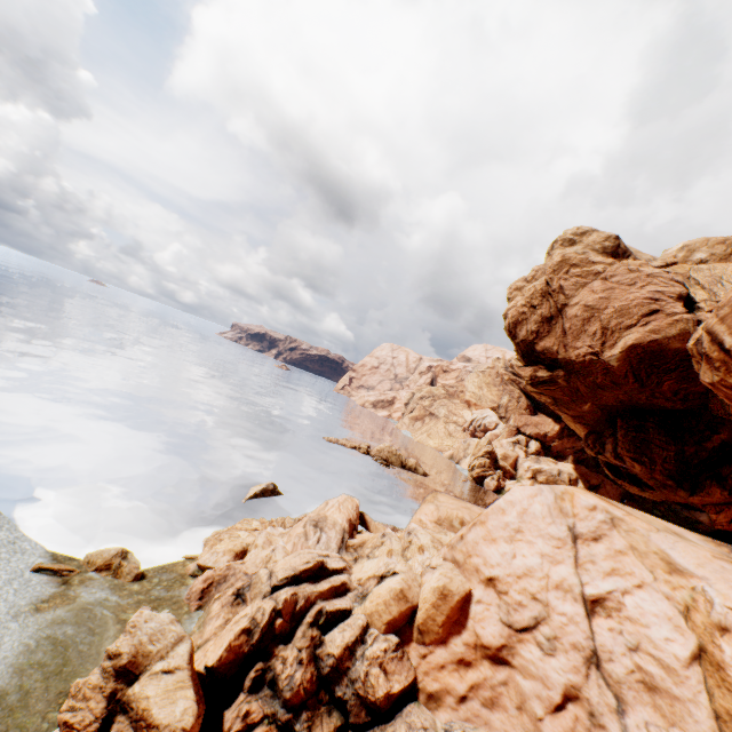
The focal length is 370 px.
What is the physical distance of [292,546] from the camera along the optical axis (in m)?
15.3

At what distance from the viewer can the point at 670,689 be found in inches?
341

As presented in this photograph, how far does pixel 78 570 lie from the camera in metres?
15.2

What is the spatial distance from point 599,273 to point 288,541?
39215mm

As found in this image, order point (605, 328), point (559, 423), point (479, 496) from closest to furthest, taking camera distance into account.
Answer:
point (605, 328)
point (479, 496)
point (559, 423)

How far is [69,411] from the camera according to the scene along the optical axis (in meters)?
31.3

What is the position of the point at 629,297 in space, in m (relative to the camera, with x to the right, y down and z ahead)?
(24.38, -6.29, 33.84)

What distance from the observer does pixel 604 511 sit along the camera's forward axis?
1124 centimetres

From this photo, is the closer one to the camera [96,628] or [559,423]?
[96,628]

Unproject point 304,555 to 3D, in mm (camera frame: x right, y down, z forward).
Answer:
(-2228, 6893, 13328)

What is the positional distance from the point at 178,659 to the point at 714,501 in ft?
146

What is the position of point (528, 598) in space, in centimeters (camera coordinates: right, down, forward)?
(491, 702, 1103)

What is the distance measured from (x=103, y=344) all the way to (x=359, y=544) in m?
68.4

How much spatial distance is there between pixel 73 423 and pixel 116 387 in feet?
49.8

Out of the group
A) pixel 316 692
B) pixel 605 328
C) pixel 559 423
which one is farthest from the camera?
pixel 559 423

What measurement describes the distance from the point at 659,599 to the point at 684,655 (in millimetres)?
1151

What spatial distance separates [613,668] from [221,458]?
31.2 m

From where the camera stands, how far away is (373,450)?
2269 inches

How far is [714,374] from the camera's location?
1045cm

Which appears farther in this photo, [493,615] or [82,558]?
[82,558]

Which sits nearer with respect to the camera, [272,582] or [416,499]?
[272,582]

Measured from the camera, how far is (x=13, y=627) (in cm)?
1128

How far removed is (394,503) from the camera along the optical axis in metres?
39.0
